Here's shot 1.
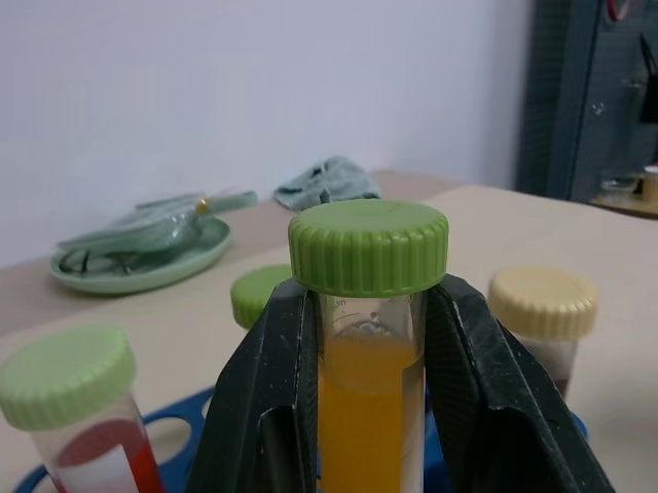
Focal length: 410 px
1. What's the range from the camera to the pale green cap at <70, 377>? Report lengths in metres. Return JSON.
{"estimate_m": 0.11}
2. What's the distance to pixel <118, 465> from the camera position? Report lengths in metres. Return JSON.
{"estimate_m": 0.13}
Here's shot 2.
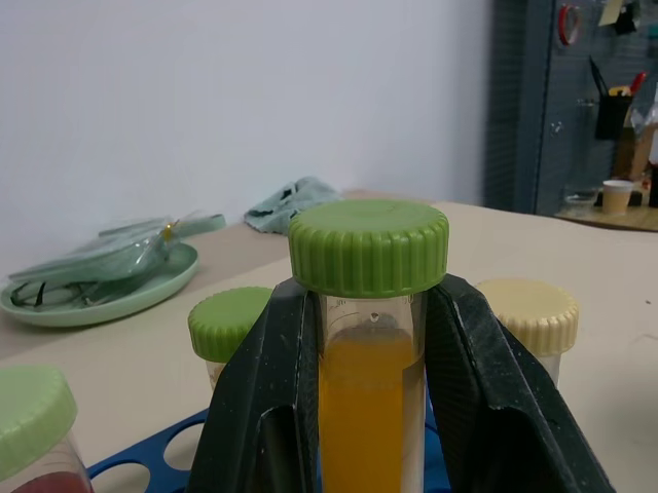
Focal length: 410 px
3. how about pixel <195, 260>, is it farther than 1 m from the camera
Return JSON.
{"estimate": false}
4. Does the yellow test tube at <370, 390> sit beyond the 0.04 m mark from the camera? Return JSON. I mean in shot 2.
{"estimate": true}
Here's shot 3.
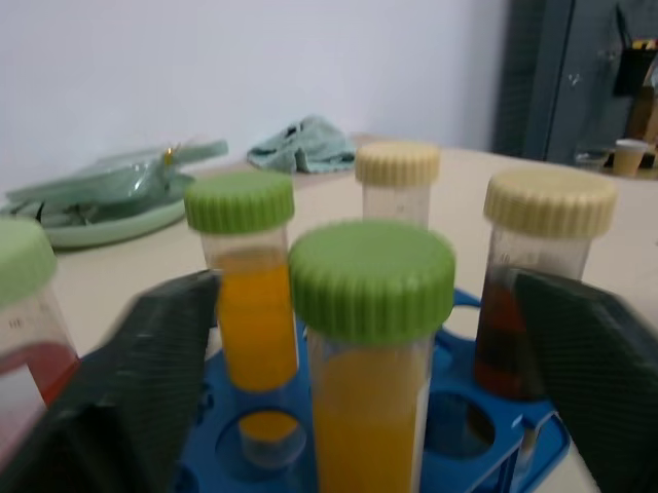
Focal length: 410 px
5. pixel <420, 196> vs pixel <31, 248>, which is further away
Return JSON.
{"estimate": "pixel <420, 196>"}
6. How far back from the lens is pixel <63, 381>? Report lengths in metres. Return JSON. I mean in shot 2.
{"estimate_m": 0.11}
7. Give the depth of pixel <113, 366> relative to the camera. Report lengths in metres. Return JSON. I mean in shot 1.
{"estimate_m": 0.12}
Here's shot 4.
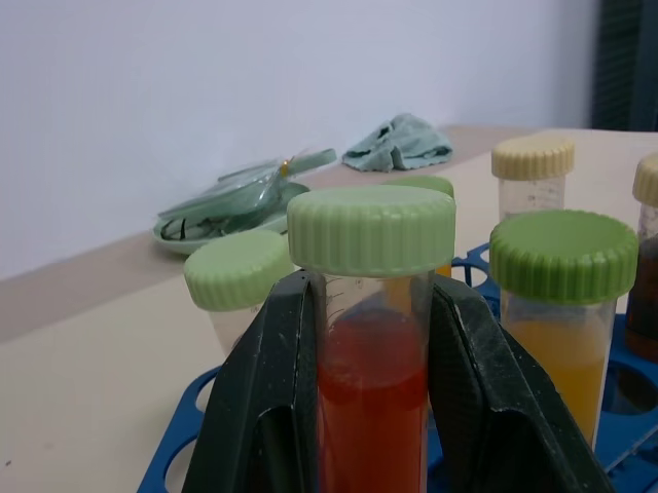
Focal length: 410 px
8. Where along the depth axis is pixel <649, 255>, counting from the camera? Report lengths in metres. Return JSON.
{"estimate_m": 0.14}
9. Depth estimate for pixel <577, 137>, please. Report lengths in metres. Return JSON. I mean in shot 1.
{"estimate_m": 1.03}
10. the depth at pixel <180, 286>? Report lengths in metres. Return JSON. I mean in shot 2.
{"estimate_m": 0.43}
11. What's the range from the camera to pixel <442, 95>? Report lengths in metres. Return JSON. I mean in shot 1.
{"estimate_m": 0.87}
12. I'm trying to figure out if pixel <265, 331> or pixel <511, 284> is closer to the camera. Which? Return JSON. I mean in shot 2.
{"estimate": "pixel <265, 331>"}
